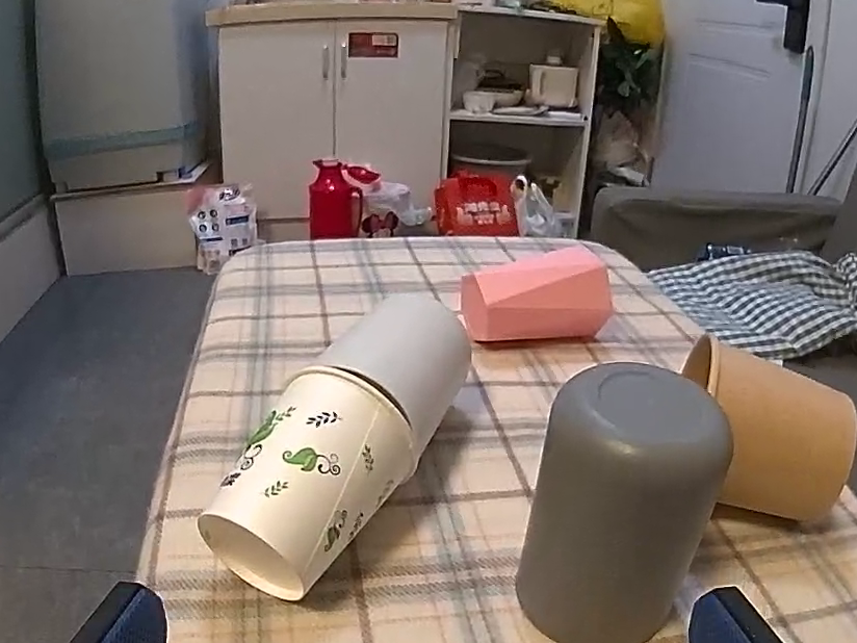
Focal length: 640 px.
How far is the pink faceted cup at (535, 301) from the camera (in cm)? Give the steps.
True size: about 6.1 cm
Endpoints: (533, 255), (538, 341)
Size in pixels = sqrt((538 - 533)^2 + (341 - 255)^2) = 86 px
Depth = focal length * true size / size in pixels = 640 * 6.1 / 86 = 45.4 cm
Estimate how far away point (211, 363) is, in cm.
41.7
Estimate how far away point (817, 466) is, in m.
0.271
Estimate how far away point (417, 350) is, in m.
0.322
